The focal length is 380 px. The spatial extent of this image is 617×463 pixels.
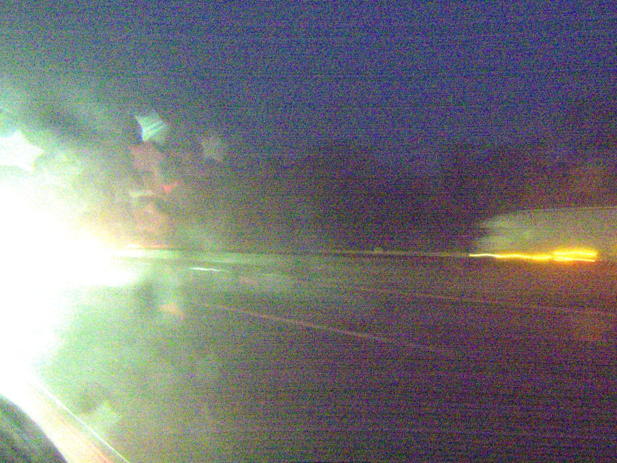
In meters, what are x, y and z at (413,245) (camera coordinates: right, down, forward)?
(13.86, 1.75, 49.88)

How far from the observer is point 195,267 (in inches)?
689

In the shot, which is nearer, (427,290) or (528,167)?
(427,290)

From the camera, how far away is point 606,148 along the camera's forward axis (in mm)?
37236

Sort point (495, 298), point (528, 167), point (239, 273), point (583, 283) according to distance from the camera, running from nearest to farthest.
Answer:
point (583, 283) → point (495, 298) → point (239, 273) → point (528, 167)

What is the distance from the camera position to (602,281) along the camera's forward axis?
24.7ft

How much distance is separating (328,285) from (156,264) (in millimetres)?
12252

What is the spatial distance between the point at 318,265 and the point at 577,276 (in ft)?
23.8

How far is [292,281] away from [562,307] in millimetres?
7498

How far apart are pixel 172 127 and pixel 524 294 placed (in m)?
8.83

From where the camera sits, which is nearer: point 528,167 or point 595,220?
point 595,220

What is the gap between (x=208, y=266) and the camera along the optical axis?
17136 millimetres

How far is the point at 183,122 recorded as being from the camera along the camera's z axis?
147cm

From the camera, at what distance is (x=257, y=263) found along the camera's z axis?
49.1 feet

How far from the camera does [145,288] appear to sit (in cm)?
1136

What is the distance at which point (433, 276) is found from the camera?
32.8 feet

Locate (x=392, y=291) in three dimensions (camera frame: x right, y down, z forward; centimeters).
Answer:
(218, 152, 989)

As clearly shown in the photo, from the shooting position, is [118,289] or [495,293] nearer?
[495,293]

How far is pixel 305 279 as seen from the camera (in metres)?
12.8

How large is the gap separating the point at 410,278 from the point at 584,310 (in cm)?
416

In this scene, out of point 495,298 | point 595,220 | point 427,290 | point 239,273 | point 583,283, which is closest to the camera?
point 583,283

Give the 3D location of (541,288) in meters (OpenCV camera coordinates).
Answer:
(5.12, 1.20, 8.21)

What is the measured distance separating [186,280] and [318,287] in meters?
5.05
